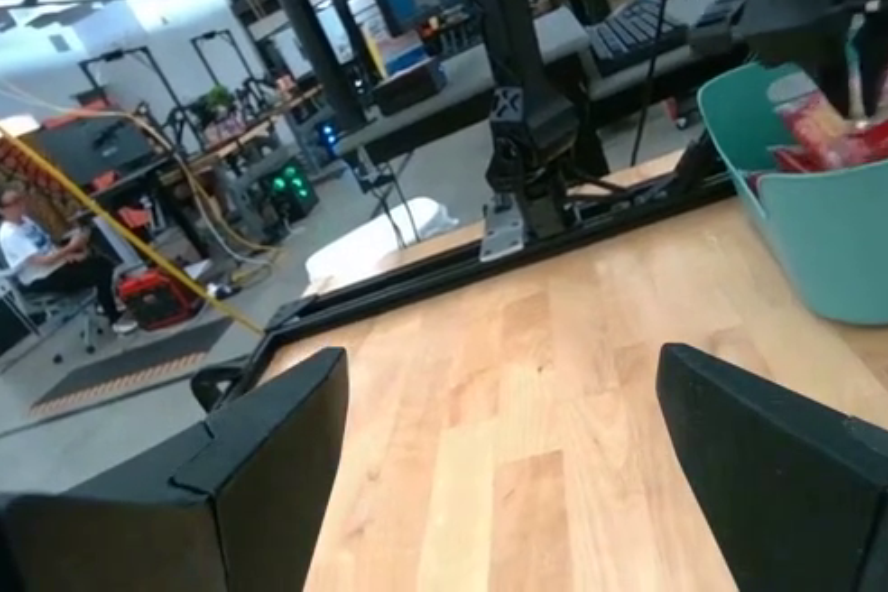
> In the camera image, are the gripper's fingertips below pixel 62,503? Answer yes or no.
No.
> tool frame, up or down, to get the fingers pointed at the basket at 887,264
Move the gripper down.
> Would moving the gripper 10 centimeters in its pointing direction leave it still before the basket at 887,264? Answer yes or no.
Yes
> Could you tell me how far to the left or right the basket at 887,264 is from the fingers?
Maybe 24.1 centimeters to the right.
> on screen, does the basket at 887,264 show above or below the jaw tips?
The basket at 887,264 appears above the jaw tips in the image.
